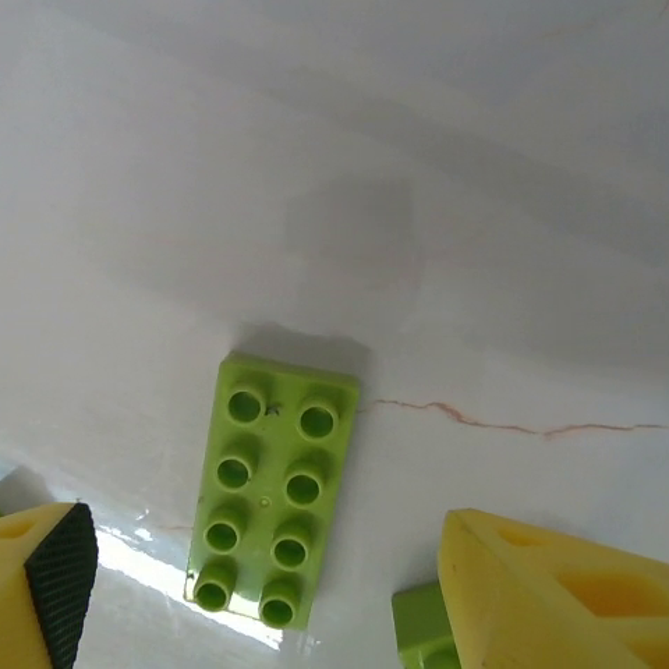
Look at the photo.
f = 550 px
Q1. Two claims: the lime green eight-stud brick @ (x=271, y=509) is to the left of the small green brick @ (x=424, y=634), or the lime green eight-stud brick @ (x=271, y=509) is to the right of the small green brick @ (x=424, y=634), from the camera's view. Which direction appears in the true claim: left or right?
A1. left

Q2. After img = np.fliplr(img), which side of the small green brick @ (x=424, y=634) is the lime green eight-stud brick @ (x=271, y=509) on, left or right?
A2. right

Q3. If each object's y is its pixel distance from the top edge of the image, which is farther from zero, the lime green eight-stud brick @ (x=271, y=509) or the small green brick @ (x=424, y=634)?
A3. the small green brick

